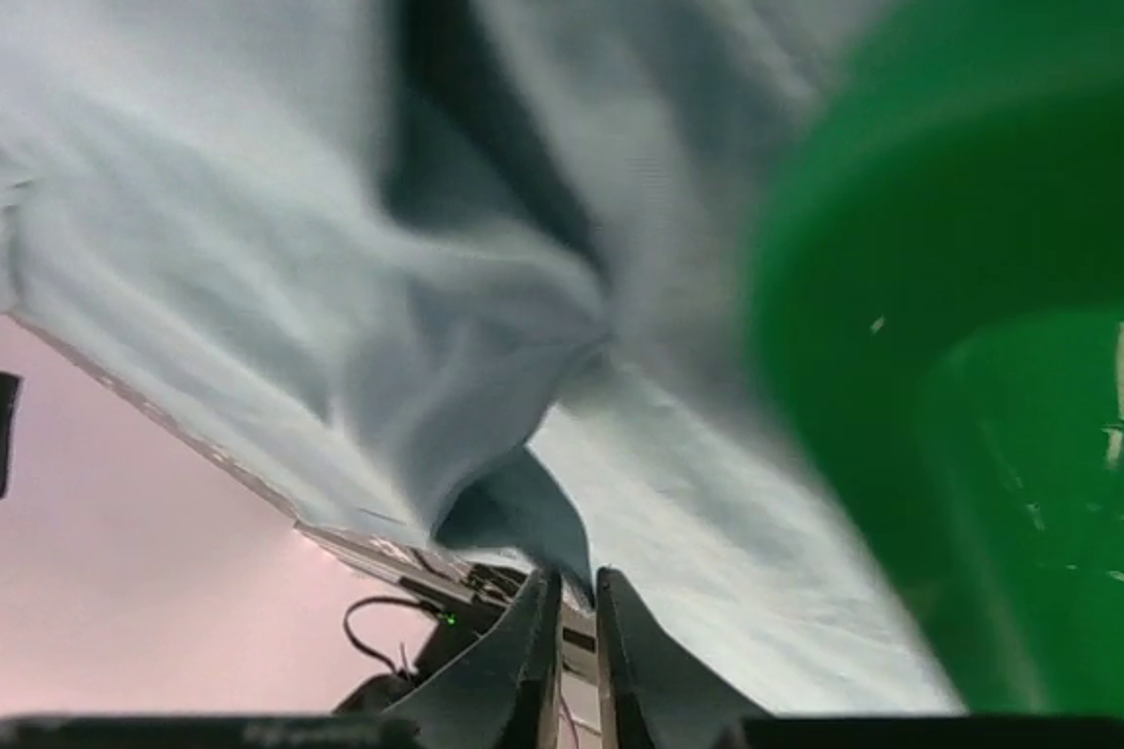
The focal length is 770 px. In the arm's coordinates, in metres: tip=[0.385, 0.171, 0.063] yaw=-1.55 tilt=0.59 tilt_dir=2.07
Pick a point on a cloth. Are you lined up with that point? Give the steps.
Cloth: at (290, 161)
Where the gripper would land: (681, 408)
Error right in the image ≈ -0.085 m
Error up in the image ≈ 0.036 m
Image right, in the arm's axes = (cos(yaw), sin(yaw)) = (cos(-1.55), sin(-1.55)) = (0.021, -1.000)
Image up, in the arm's axes = (-sin(yaw), cos(yaw)) = (1.000, 0.021)
Move = error right × image right + error up × image up = -0.085 × (0.021, -1.000) + 0.036 × (1.000, 0.021) = (0.034, 0.086) m
Goal = tip + move = (0.385, 0.171) + (0.034, 0.086) = (0.419, 0.257) m
Length of the move = √(0.034² + 0.086²) = 0.092 m
Lined up (within 0.02 m)? 0.092 ≥ 0.02, so no
